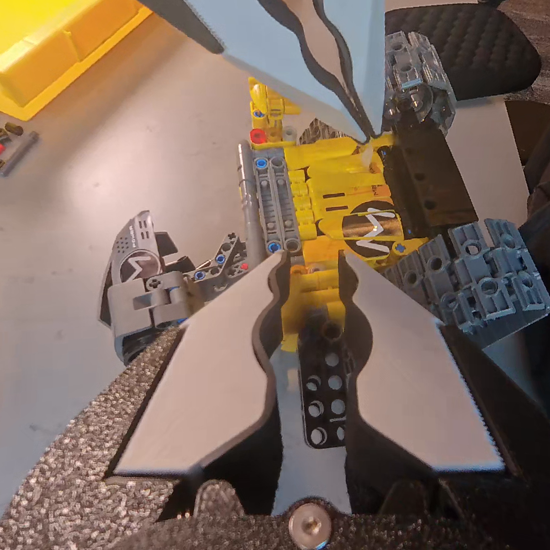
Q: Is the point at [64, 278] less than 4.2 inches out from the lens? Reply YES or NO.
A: NO.
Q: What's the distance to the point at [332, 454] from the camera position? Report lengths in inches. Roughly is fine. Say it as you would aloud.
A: Eight inches.
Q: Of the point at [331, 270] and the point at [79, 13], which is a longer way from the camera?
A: The point at [79, 13].
